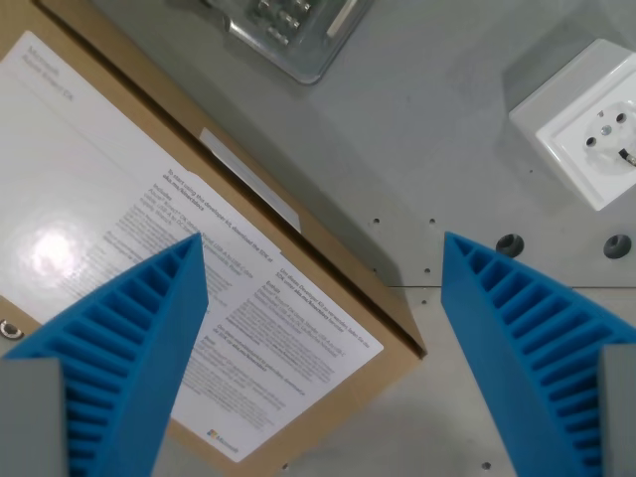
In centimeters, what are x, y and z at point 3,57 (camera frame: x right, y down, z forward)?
(-15.0, -8.9, 28.7)

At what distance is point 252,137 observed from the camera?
36.4 centimetres

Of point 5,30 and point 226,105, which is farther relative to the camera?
point 226,105

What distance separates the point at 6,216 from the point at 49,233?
2.3cm

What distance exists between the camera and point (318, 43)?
32.4cm

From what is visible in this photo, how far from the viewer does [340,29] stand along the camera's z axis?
32.0 cm

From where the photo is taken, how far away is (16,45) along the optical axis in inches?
11.19

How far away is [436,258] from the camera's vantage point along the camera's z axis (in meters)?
0.403

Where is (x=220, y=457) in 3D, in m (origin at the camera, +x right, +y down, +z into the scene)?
(-0.067, 0.140, 0.399)

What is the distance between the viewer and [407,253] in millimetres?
400

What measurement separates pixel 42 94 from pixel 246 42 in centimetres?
10.8

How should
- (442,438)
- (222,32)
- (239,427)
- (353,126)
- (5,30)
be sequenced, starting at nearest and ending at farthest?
(5,30) → (222,32) → (353,126) → (239,427) → (442,438)

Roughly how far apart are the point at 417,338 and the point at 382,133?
127 mm

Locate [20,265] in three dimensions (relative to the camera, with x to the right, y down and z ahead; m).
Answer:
(-0.166, 0.012, 0.336)

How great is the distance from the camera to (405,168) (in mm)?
374

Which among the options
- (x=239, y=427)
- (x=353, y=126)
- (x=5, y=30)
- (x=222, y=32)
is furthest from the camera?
(x=239, y=427)

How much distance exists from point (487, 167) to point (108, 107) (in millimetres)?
223

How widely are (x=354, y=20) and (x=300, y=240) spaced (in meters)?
0.123

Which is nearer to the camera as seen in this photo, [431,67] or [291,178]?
[431,67]

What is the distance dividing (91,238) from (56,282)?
0.037 m

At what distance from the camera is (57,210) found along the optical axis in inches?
12.65

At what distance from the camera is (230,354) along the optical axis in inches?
14.22
